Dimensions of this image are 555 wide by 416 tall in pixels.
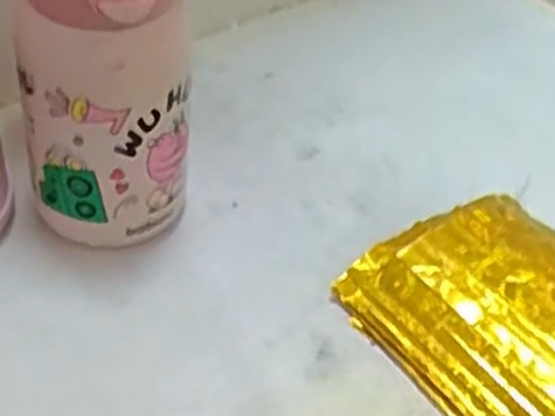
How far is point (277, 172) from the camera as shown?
52.7 centimetres

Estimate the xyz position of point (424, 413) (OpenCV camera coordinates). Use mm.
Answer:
(68, 96, 420)

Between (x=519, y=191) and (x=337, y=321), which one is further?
(x=519, y=191)

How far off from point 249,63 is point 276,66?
0.02 metres

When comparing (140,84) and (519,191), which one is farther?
(519,191)

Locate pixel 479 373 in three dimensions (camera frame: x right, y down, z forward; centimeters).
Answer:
(9.4, 7.8, 42.7)

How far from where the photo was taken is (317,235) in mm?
495

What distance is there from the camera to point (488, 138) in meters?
0.57

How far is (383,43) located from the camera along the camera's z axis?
2.086 feet

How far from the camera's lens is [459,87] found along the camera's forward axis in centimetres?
60.1

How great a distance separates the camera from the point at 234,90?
57.9 centimetres

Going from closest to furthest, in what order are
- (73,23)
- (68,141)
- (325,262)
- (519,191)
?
(73,23), (68,141), (325,262), (519,191)

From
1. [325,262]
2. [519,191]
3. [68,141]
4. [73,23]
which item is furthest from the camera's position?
[519,191]

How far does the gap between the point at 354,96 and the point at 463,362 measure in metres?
0.21

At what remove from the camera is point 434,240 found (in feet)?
1.53

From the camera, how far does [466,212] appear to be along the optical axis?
486mm

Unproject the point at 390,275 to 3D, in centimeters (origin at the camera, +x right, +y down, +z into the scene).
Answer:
(5.6, 3.4, 45.4)

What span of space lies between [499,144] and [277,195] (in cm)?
14.7

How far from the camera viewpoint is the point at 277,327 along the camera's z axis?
447mm

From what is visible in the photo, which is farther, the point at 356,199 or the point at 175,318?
the point at 356,199

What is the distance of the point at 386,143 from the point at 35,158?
0.722ft

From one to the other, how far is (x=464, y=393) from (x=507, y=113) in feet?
0.74

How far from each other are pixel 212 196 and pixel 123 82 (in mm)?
126
